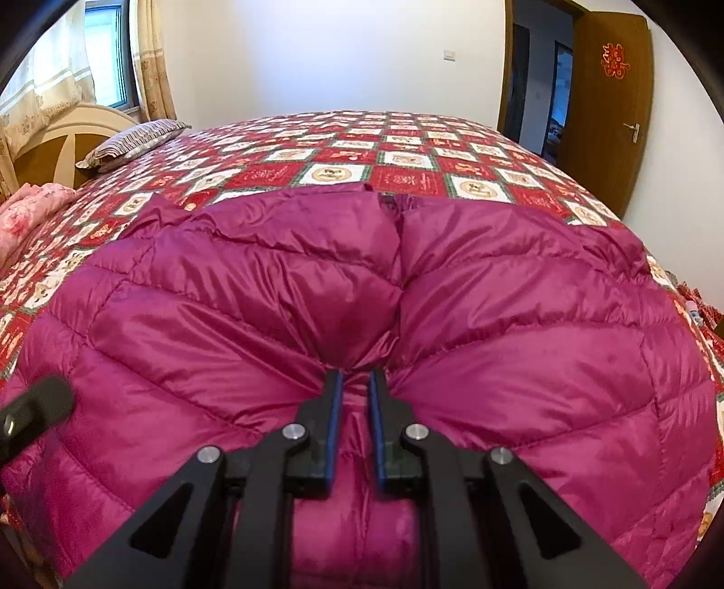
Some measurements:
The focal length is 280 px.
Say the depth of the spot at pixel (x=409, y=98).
141 cm

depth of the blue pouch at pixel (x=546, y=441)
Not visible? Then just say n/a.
n/a

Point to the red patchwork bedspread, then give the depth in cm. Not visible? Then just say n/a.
(x=407, y=153), 39 cm

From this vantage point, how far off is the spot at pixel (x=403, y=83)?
133 cm

